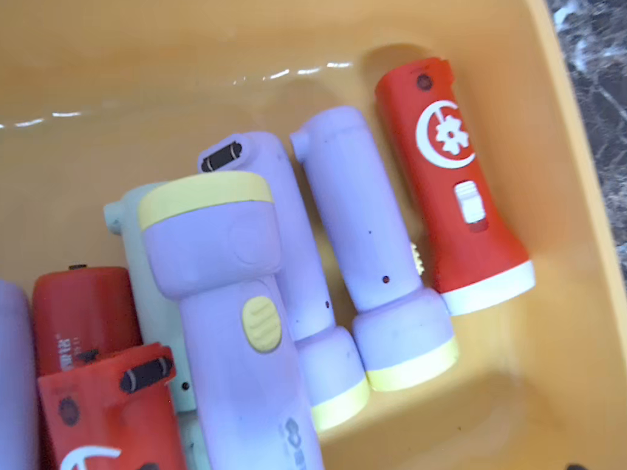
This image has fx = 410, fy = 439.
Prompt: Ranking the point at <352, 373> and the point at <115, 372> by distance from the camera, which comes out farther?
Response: the point at <352, 373>

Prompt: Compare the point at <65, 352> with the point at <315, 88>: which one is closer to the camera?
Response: the point at <65, 352>

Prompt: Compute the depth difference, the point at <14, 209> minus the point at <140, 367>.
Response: 0.059 m

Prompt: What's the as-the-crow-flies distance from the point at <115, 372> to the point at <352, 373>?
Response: 0.084 m

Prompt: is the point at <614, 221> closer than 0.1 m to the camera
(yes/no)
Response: no

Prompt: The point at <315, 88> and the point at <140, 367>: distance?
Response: 0.146 m

